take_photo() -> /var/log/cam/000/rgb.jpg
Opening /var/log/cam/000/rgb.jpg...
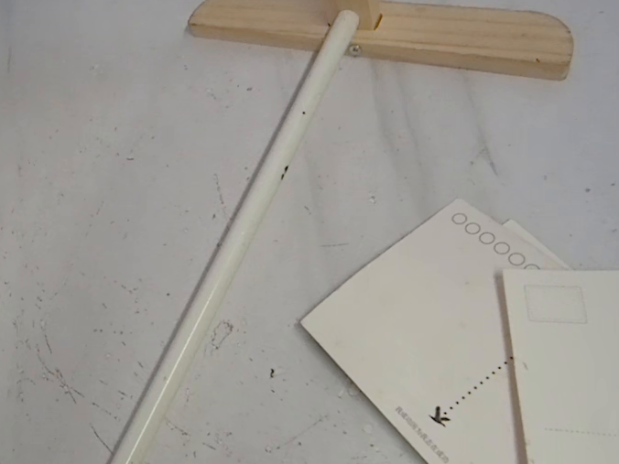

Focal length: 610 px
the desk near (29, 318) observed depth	34.9 centimeters
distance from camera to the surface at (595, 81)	36.5 centimeters
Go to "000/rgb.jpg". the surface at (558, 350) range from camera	29.5 centimeters
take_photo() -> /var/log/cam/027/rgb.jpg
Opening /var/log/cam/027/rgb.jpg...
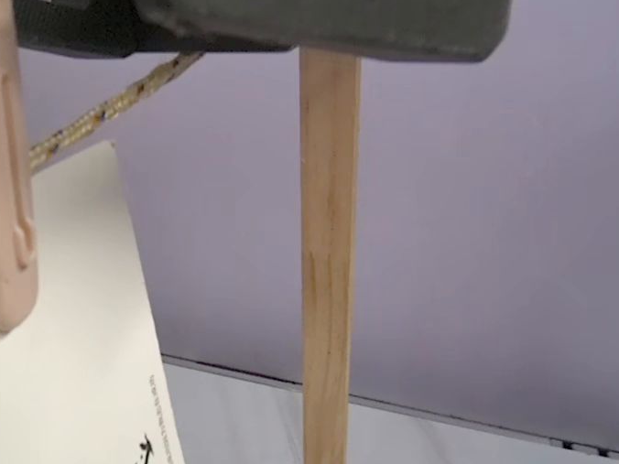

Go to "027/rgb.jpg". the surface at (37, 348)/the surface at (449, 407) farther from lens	The surface at (449, 407)
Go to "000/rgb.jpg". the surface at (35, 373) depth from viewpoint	33.0 centimeters
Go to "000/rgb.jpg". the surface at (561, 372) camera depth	29.0 centimeters
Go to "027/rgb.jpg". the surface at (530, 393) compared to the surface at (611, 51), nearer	The surface at (611, 51)
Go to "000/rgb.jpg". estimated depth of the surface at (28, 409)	31.9 centimeters
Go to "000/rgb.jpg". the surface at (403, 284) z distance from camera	32.1 centimeters
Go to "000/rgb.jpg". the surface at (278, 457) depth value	29.0 centimeters
